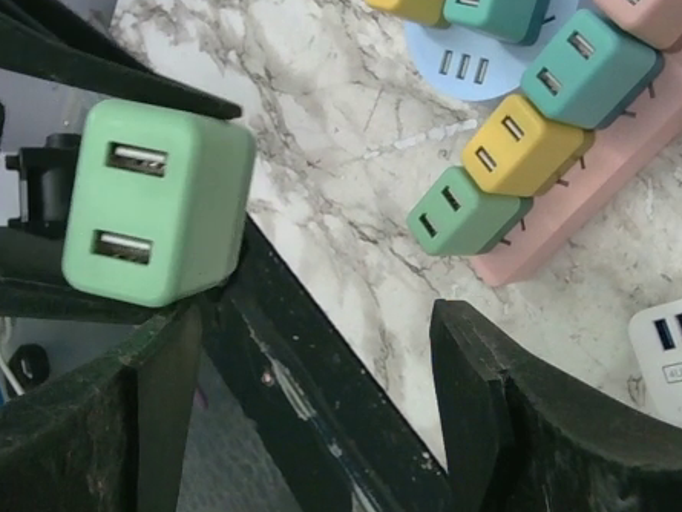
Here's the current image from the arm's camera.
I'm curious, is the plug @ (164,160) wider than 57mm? No.
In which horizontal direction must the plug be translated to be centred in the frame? Right.
